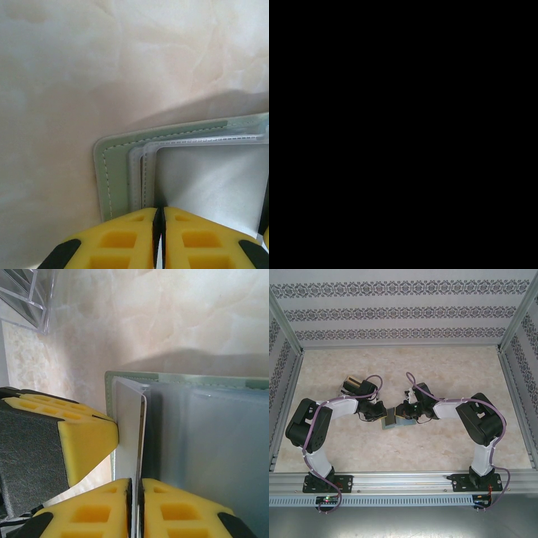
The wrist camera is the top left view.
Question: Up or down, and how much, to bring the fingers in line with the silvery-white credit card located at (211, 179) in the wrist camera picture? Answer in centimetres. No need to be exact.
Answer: Up 1 cm

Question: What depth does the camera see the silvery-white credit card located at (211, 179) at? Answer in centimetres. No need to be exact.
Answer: 10 cm

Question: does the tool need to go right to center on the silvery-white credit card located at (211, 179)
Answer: Yes

